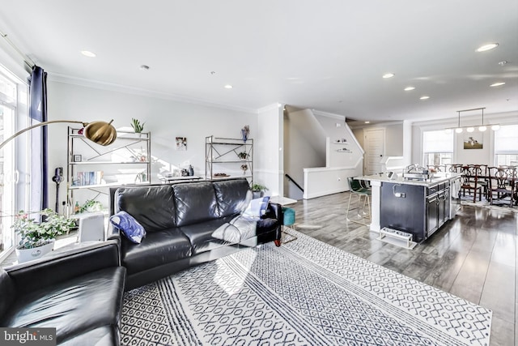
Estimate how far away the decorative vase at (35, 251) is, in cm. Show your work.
Edge pixels: (16, 256), (53, 247)
Real size ≈ 32.0 cm
Size in pixels = sqrt((53 - 16)^2 + (256 - 247)^2) = 38 px
Focal length ≈ 220 px
Depth = focal length * real size / size in pixels = 220 * 32.0 / 38 = 185.3 cm
